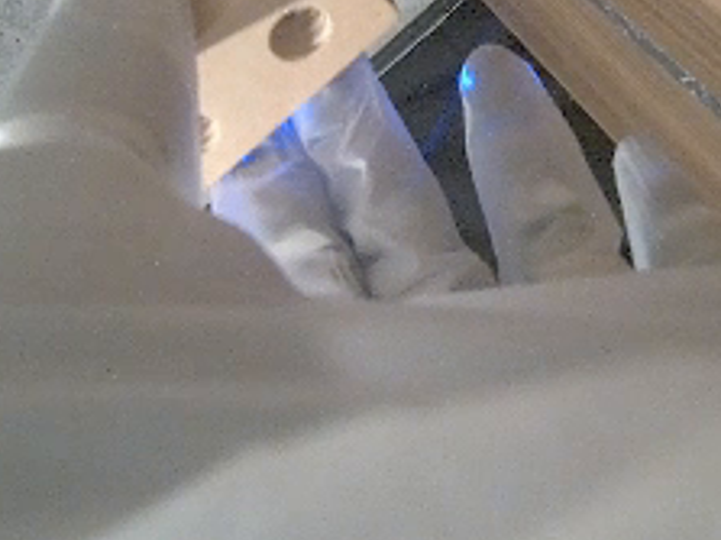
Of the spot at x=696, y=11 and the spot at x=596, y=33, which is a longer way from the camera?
spot at x=596, y=33
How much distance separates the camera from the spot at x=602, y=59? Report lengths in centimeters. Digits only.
42.5
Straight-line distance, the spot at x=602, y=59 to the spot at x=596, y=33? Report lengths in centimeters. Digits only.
3.3
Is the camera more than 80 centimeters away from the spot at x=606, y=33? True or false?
false
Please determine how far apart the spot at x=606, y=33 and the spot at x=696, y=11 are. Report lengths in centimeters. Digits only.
13.2
